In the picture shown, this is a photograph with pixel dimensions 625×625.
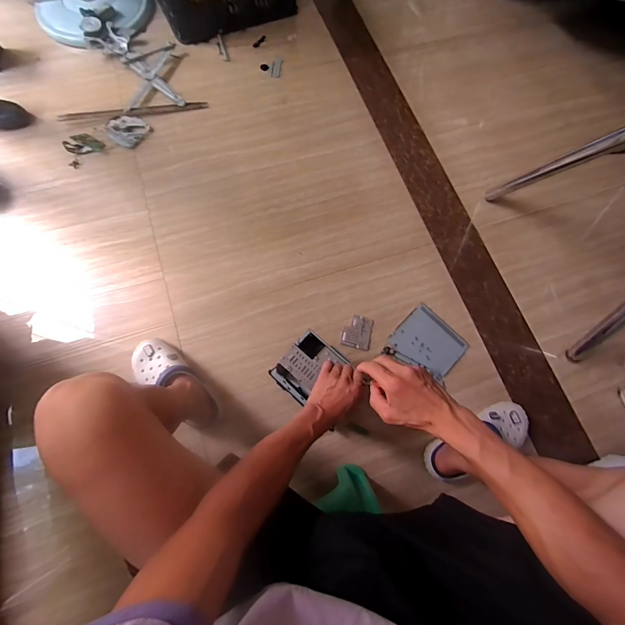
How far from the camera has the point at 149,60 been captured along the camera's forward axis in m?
1.073

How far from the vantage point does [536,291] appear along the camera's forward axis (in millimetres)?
931

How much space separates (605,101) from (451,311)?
34.62 inches

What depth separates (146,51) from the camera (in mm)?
1091

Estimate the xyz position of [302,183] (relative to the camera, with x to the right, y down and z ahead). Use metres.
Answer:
(-0.034, -0.419, 1.031)

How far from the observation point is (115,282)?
2.893ft

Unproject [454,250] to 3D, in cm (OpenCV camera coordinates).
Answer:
(42.2, -18.4, 95.0)

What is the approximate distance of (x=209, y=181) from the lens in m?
1.001

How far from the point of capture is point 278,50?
44.70 inches

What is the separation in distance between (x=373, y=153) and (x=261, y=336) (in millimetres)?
677

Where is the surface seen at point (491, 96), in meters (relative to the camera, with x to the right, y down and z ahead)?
(0.594, -0.719, 1.060)

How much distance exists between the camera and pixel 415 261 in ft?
3.102

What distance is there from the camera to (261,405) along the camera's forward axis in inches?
31.32

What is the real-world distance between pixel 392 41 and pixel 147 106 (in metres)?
1.139

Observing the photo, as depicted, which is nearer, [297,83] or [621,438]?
[621,438]

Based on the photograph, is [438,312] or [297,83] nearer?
[438,312]

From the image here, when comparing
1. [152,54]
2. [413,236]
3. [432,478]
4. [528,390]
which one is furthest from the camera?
[152,54]

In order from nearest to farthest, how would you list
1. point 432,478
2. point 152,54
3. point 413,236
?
point 432,478 → point 413,236 → point 152,54

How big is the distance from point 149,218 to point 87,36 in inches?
27.58

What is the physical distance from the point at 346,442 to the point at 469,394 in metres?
0.345

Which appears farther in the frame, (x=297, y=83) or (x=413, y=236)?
(x=297, y=83)

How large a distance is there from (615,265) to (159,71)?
153.1 cm

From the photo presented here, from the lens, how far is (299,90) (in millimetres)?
1118
